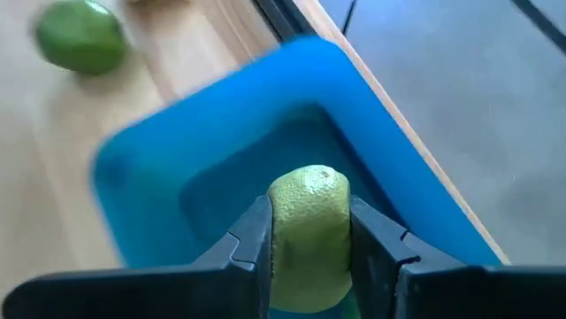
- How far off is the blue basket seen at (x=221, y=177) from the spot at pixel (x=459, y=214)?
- approx. 13 centimeters
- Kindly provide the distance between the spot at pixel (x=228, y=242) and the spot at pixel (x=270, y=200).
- approx. 3 centimeters
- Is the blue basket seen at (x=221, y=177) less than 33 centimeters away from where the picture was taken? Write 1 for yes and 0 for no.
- 1
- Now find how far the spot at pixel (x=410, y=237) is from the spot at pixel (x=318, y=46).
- approx. 10 centimeters
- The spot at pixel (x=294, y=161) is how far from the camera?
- approx. 18 centimeters
